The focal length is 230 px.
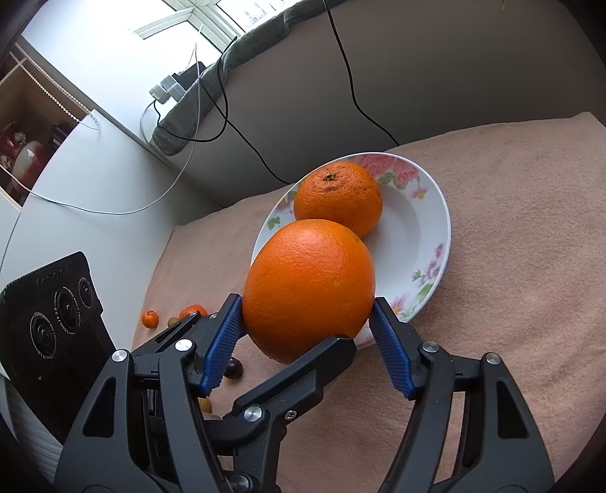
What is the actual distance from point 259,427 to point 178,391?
27 millimetres

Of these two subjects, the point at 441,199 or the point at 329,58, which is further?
the point at 329,58

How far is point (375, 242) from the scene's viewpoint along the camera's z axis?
0.616 ft

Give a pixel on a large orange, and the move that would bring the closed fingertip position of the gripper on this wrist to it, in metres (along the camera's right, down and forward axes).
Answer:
(309, 280), offset (0.001, -0.021, -0.040)

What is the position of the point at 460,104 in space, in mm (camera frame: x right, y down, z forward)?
(245, -213, 260)

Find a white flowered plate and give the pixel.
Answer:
[428,235]

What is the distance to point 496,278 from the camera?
4.64 inches

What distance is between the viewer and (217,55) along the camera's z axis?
0.770m

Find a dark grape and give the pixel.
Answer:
(233, 369)

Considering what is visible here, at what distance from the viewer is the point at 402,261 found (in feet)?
0.522

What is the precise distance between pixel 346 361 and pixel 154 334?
0.428 m

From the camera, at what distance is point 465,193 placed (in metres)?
0.159

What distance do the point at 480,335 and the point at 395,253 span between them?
3.57 inches

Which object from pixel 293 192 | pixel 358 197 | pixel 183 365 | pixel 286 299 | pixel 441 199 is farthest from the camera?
pixel 293 192

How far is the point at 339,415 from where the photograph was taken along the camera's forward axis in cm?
13.3

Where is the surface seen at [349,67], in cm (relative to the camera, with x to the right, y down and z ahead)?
(6.5, -24.5, 26.2)

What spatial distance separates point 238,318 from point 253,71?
13.91 inches

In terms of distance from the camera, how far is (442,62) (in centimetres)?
21.3

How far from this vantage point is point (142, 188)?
46.3 centimetres

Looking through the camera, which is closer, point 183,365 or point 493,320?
point 183,365
